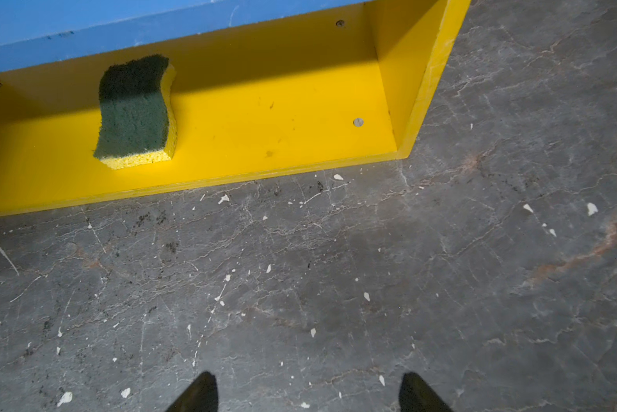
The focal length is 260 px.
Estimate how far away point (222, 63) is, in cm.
29.3
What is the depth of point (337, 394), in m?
0.193
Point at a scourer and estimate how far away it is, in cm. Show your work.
Position in the image: (139, 129)
Opposite edges: (133, 60), (135, 165)
Apparent size = √((135 − 133)² + (165 − 60)²) = 105 px
Actual size ≈ 10.9 cm
Depth = focal length × actual size / apparent size = 260 × 10.9 / 105 = 27.0 cm
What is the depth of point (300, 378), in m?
0.199
